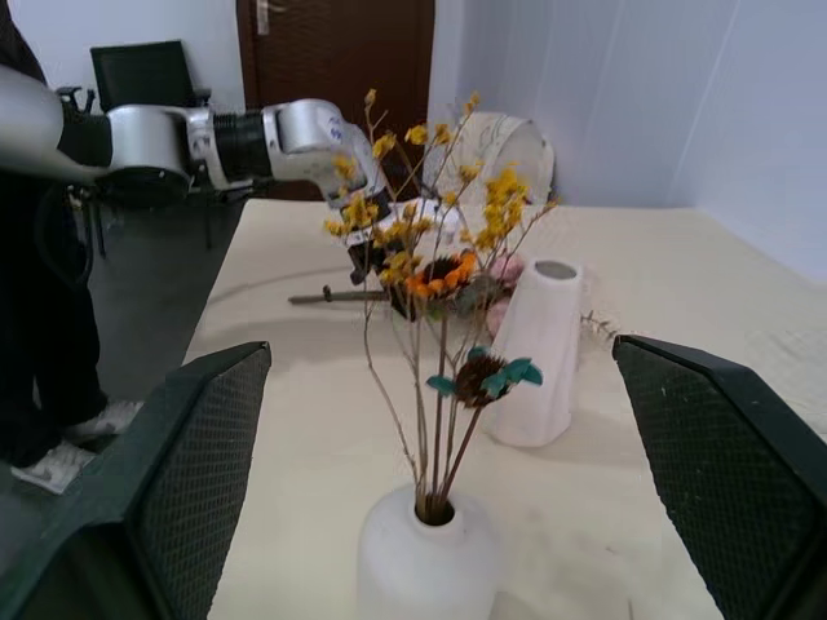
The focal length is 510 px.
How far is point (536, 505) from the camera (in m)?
0.367
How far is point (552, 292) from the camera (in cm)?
34.2
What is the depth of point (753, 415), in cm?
6.8
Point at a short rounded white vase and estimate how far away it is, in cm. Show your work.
Position in the image: (420, 571)
Opposite edges: (358, 552), (500, 552)
Apparent span = 500 − 358 = 142 px
Physical span ≈ 6.8 cm
Depth = focal length × physical span ÷ apparent span = 510 × 6.8 ÷ 142 = 24.4 cm
